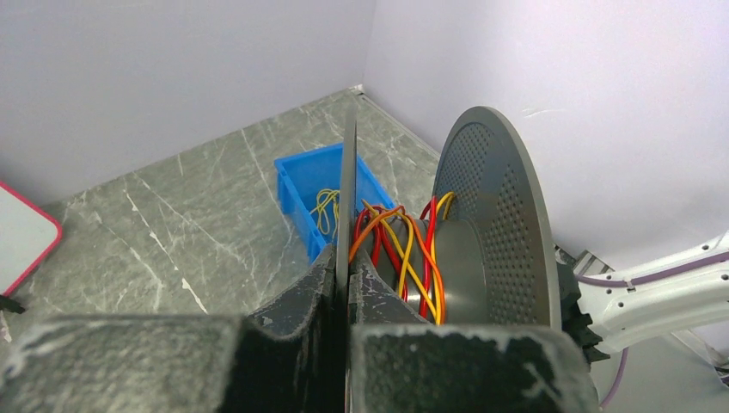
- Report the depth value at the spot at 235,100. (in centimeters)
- 79.7 cm
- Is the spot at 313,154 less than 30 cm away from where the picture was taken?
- no
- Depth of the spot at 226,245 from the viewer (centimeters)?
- 66.4 cm
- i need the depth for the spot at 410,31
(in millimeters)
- 850 mm
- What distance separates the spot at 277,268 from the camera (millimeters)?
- 653 mm
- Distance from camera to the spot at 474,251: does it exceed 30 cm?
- no
